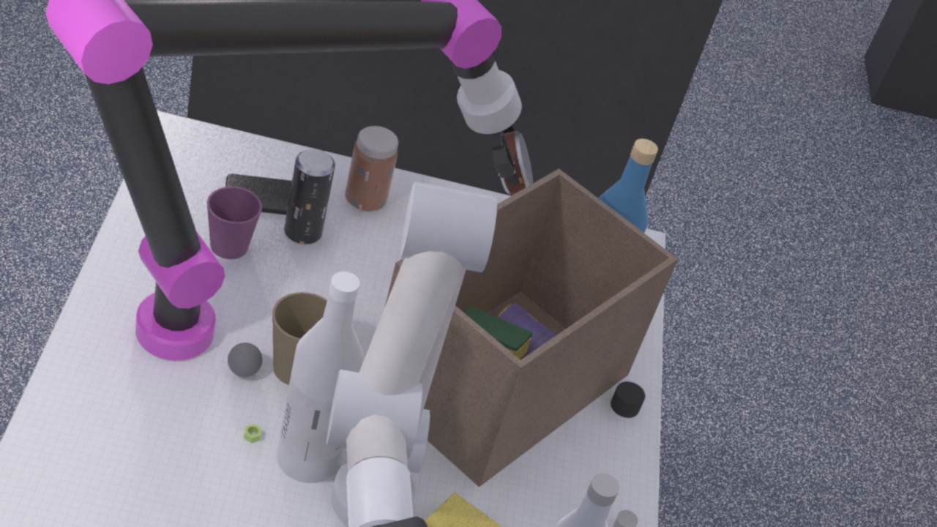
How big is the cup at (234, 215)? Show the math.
Actual size ≈ 9.6 cm
Endpoints: (234, 187), (234, 258)
Apparent size = 258 − 187 = 71 px
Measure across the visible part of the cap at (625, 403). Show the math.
Actual size ≈ 4.7 cm
Endpoints: (620, 416), (635, 383)
Apparent size = √((635 − 620)² + (416 − 383)²) = 36 px
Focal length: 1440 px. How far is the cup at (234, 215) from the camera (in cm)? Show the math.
Distance = focal length × actual size / apparent size = 1440 × 9.6 / 71 = 194.7 cm
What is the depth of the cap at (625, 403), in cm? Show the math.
Distance = focal length × actual size / apparent size = 1440 × 4.7 / 36 = 188.0 cm
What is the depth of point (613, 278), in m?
1.85
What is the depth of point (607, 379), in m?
1.86
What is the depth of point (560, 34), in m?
2.27
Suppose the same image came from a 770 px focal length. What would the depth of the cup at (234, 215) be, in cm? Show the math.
Distance = focal length × actual size / apparent size = 770 × 9.6 / 71 = 104.1 cm
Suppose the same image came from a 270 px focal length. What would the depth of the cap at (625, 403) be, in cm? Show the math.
Distance = focal length × actual size / apparent size = 270 × 4.7 / 36 = 35.2 cm
